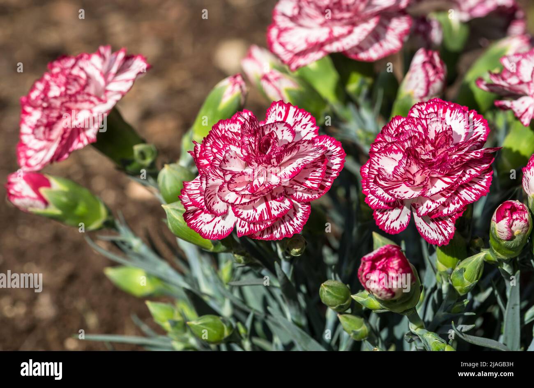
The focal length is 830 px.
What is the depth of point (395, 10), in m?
0.268
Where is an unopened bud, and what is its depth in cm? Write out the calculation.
Pixel: (211, 328)
Edges: (187, 325), (233, 331)
Apparent span = √((233 − 187)² + (331 − 325)²) = 46 px
Actual span ≈ 1.3 cm
Distance = focal length × actual span ÷ apparent span = 830 × 1.3 ÷ 46 = 23.5 cm
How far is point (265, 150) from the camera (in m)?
0.213
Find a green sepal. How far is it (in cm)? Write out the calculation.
Pixel: (185, 229)
Edges: (161, 206), (222, 251)
Apparent span = √((222 − 161)² + (251 − 206)²) = 76 px
Actual span ≈ 2.1 cm
Distance = focal length × actual span ÷ apparent span = 830 × 2.1 ÷ 76 = 22.9 cm
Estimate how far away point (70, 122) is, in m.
0.249
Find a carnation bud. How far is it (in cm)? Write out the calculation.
Pixel: (57, 200)
Edges: (7, 183), (108, 218)
Apparent span = √((108 − 7)² + (218 − 183)²) = 107 px
Actual span ≈ 3.4 cm
Distance = focal length × actual span ÷ apparent span = 830 × 3.4 ÷ 107 = 26.4 cm
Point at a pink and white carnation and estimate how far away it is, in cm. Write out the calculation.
Pixel: (259, 174)
Edges: (184, 217), (328, 136)
Apparent span = √((328 − 184)² + (217 − 136)²) = 165 px
Actual span ≈ 4.2 cm
Distance = focal length × actual span ÷ apparent span = 830 × 4.2 ÷ 165 = 21.1 cm
